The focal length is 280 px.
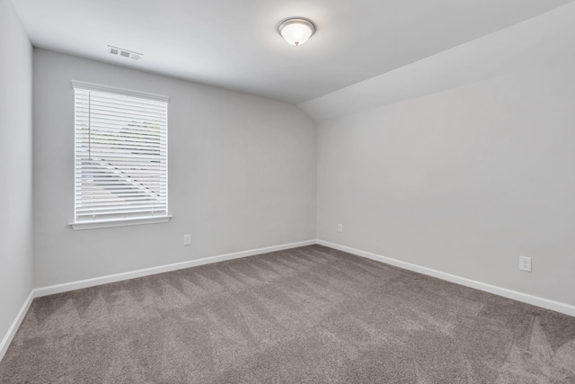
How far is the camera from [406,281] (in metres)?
3.25

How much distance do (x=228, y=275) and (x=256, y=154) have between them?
72.0 inches

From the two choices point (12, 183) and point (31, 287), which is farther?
point (31, 287)

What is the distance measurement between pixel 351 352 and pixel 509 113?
268 centimetres

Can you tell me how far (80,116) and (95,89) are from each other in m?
0.33

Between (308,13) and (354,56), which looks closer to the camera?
(308,13)

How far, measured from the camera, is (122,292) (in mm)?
2881

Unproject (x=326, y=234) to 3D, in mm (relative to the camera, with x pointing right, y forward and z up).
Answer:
(677, 4902, -732)

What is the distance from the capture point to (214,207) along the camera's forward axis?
3.92m

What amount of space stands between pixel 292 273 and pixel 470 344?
194 centimetres

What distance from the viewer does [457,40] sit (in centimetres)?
253

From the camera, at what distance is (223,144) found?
13.0ft

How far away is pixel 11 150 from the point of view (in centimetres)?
206

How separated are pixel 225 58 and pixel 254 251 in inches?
105

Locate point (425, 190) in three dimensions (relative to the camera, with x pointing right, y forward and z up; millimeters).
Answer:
(1709, 3506, 22)

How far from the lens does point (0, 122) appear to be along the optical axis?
1.81 m

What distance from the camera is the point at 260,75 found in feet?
11.2

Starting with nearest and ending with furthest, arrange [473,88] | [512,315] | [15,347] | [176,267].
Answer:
[15,347]
[512,315]
[473,88]
[176,267]

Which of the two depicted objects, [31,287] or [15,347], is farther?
[31,287]

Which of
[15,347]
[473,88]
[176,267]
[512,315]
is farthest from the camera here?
[176,267]

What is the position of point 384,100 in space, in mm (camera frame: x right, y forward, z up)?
(1309, 3799, 1230)

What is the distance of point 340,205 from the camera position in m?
4.64

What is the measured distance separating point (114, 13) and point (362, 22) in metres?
1.94
